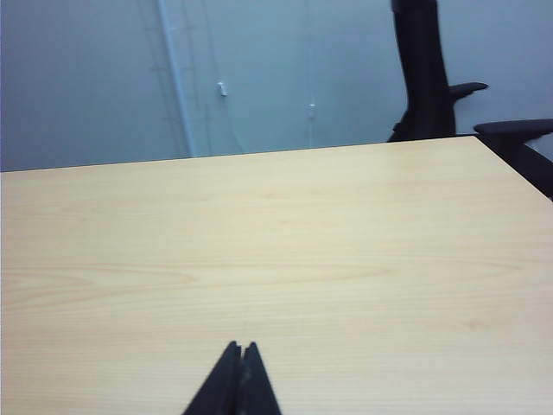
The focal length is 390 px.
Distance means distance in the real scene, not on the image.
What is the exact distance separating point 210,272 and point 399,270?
19.6cm

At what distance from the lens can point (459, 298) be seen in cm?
35.1

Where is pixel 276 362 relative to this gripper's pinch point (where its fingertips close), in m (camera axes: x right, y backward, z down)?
(0.005, -0.210, 0.084)

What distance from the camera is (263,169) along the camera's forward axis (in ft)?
2.243

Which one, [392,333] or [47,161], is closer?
[392,333]

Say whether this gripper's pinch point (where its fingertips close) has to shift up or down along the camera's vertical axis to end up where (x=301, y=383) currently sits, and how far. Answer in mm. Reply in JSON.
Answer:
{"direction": "down", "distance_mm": 91}

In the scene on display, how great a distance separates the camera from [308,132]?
214.8 centimetres

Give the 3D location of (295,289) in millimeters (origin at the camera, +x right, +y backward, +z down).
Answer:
(13, -383, 81)

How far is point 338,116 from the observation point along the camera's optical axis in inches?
82.50

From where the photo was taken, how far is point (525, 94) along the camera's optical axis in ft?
6.240

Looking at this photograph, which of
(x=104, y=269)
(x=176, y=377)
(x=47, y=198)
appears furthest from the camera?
(x=47, y=198)

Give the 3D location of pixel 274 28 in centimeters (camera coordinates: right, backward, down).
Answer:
(-3.4, -190.7, -86.1)

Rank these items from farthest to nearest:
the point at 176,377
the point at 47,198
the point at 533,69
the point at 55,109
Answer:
the point at 55,109 → the point at 533,69 → the point at 47,198 → the point at 176,377

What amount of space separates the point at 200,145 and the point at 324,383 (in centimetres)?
203.5

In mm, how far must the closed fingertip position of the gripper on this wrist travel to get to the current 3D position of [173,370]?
243

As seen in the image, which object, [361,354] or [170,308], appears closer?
[361,354]

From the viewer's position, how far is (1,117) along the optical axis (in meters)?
2.114

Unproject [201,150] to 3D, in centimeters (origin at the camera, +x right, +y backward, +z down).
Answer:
(-45.0, -221.7, -31.7)

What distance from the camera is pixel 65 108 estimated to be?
2.105 m

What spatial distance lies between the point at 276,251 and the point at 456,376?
0.729 feet

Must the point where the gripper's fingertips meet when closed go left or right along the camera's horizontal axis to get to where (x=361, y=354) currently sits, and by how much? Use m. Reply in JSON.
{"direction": "right", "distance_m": 0.071}

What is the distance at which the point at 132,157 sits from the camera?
2238 mm

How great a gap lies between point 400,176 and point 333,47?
152.3 cm

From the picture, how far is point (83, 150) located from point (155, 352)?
7.155 feet

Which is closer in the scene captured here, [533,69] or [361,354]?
[361,354]

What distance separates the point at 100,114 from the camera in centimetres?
212.5

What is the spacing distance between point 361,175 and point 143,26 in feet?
5.721
